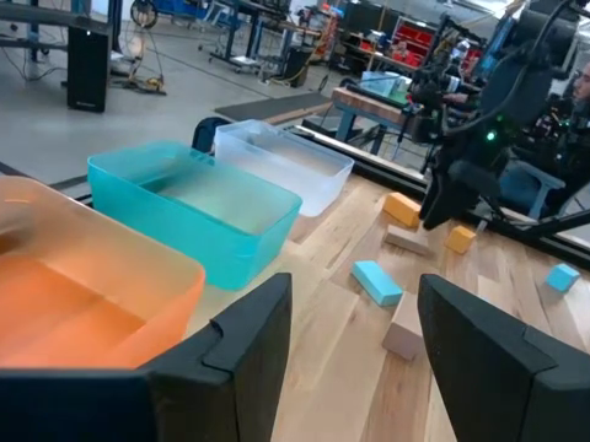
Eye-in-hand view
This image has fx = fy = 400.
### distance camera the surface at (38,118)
Looks like 288.9 cm.

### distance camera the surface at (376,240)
Looks like 54.4 cm.

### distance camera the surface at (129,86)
Looks like 405.6 cm.

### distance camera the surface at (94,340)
Looks like 28.8 cm.

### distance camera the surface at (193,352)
Looks like 6.5 cm.

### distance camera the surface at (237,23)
Looks like 497.5 cm.

